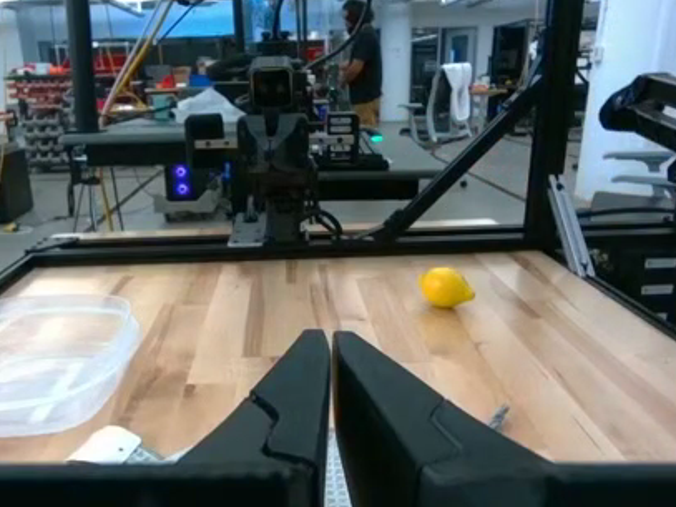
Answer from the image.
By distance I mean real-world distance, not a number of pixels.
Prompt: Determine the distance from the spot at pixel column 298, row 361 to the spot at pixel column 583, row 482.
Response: Roughly 57 millimetres

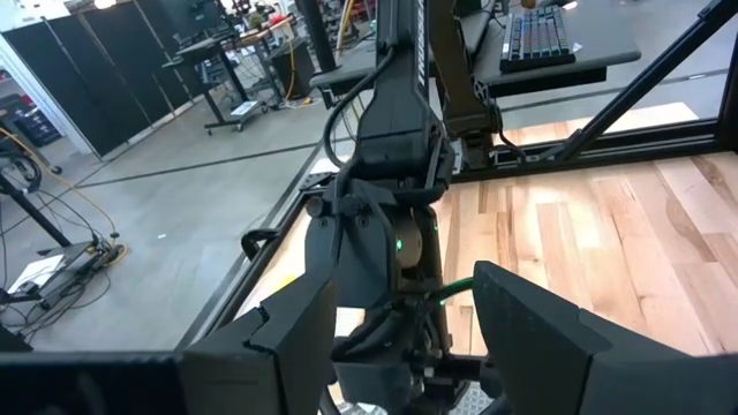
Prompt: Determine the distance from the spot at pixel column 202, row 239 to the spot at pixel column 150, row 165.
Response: Roughly 2231 millimetres

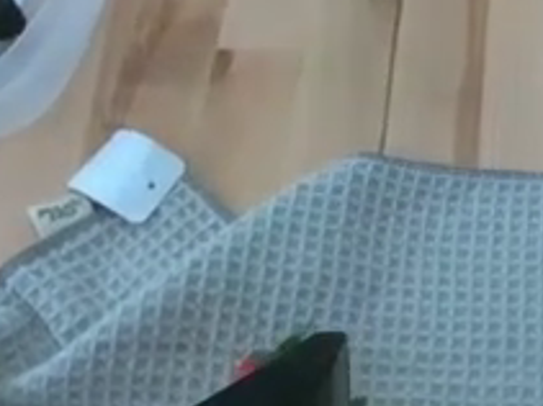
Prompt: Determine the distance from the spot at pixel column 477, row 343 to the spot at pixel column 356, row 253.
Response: Roughly 62 millimetres

